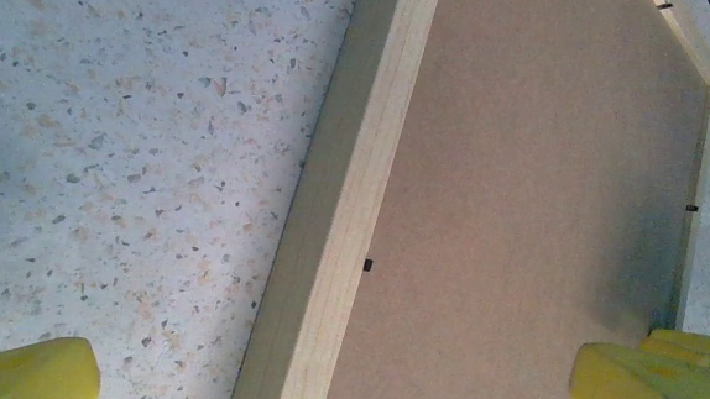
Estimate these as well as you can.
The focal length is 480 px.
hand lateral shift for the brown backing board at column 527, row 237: Right: 9.7 cm
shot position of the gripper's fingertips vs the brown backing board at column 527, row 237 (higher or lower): Lower
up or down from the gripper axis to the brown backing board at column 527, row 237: Down
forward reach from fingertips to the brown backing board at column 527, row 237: 13.6 cm
